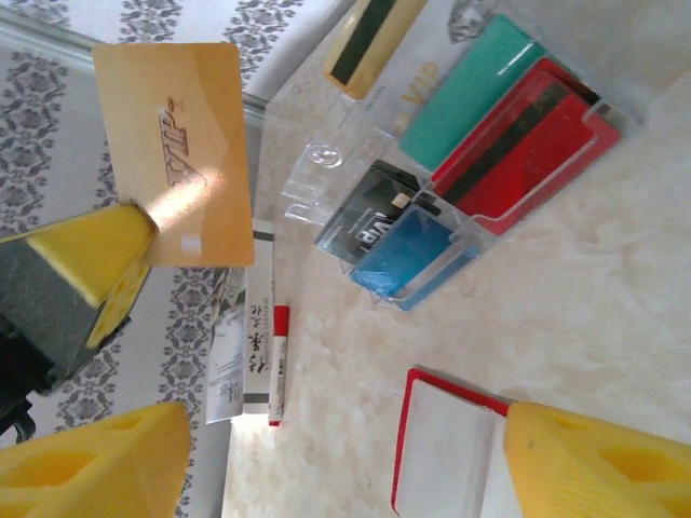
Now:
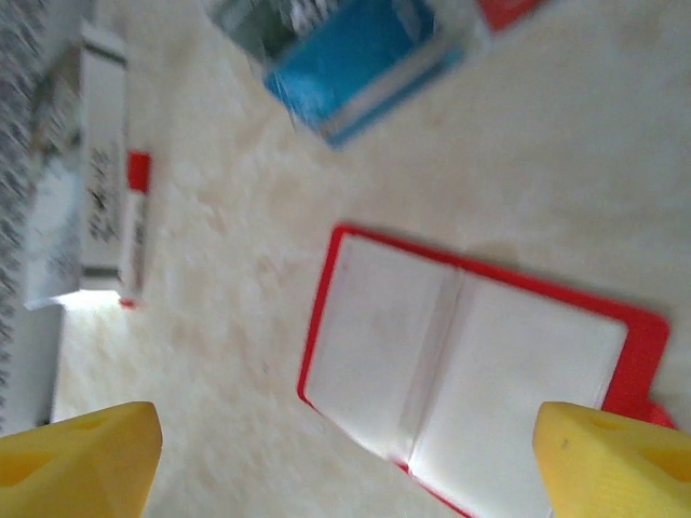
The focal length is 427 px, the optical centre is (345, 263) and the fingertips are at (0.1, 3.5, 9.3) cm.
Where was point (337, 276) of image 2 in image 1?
[411, 410]
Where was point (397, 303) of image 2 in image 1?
[452, 434]
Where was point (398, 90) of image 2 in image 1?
[441, 271]
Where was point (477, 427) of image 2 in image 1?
out of view
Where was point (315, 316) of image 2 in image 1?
[400, 442]
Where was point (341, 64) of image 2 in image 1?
[398, 262]
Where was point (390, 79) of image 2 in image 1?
[434, 266]
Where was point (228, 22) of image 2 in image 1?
[322, 243]
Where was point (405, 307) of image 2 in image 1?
[457, 437]
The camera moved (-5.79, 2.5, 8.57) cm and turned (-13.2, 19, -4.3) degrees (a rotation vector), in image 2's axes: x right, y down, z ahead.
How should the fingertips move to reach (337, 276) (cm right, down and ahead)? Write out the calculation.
In image 1: (411, 410)
Lens distortion: small
Without the rotation = (411, 410) rotated by (13.2, -19, 4.3) degrees = (261, 305)
Shift in x = 261 - 337 = -76 px
Pixels from centre = 261 - 345 = -84 px
Depth = (focal length * move right - pixels from centre * move ahead) / shift = (427 * (-5.79) - (-84) * 8.57) / (-76) = (-2472.33 - (-719.88)) / (-76) = -1752.45 / (-76) = 23.1 cm
Right of the camera = (x - centre x) * depth / focal length = (337 - 345) * 23.1 / 427 = -0.4 cm
Down from the camera = (y - centre y) * depth / focal length = (276 - 263) * 23.1 / 427 = 0.7 cm
Offset = (right, down, depth) - fingertips = (-0.4, 0.7, 23.1) - (0.1, 3.5, 9.3) = (-0.5, -2.8, 13.8) cm
Would closing now pinch that exact spot? no
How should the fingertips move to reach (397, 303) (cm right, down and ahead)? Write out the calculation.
In image 1: (452, 434)
Lens distortion: small
Without the rotation = (452, 434) rotated by (13.2, -19, 4.3) degrees = (297, 326)
Shift in x = 297 - 397 = -100 px
Pixels from centre = 297 - 345 = -48 px
Depth = (focal length * move right - pixels from centre * move ahead) / shift = (427 * (-5.79) - (-48) * 8.57) / (-100) = (-2472.33 - (-411.36)) / (-100) = -2060.97 / (-100) = 20.6 cm
Right of the camera = (x - centre x) * depth / focal length = (397 - 345) * 20.6 / 427 = 2.5 cm
Down from the camera = (y - centre y) * depth / focal length = (303 - 263) * 20.6 / 427 = 1.9 cm
Offset = (right, down, depth) - fingertips = (2.5, 1.9, 20.6) - (0.1, 3.5, 9.3) = (2.4, -1.6, 11.3) cm
Would closing now pinch that exact spot? no
